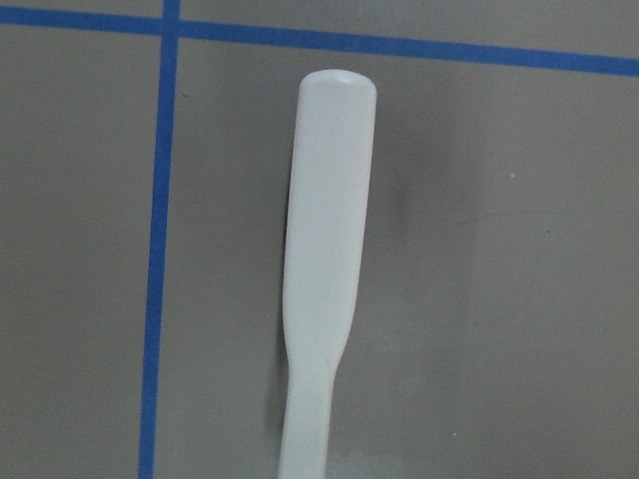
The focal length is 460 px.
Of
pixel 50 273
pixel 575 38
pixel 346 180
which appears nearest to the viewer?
pixel 346 180

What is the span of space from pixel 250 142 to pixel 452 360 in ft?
0.613

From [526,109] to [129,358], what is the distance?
0.291 m

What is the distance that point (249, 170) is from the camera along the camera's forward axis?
281mm

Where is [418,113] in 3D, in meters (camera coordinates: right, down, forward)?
(0.059, -0.075, 0.276)

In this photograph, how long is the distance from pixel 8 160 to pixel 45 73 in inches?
2.28

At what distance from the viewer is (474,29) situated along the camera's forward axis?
0.269 m

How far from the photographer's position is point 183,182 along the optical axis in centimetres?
28.2

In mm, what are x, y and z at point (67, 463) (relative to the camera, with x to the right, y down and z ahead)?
(-169, 151, 306)

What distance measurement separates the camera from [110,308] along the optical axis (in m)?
0.293

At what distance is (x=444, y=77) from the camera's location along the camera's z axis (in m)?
0.273

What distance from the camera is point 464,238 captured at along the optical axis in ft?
0.935

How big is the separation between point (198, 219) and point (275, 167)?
0.057m

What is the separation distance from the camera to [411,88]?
274mm

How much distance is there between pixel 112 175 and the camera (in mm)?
282

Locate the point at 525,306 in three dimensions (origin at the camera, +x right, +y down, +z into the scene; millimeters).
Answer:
(129, 43, 290)

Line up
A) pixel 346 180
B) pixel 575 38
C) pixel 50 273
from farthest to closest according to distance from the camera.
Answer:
pixel 50 273, pixel 575 38, pixel 346 180

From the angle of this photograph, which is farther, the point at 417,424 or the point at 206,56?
the point at 417,424

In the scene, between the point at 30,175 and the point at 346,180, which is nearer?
the point at 346,180

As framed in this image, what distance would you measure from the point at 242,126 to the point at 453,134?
0.127 metres

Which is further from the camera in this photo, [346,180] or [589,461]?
[589,461]

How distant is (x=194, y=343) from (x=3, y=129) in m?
0.175

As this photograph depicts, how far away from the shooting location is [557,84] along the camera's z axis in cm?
27.3
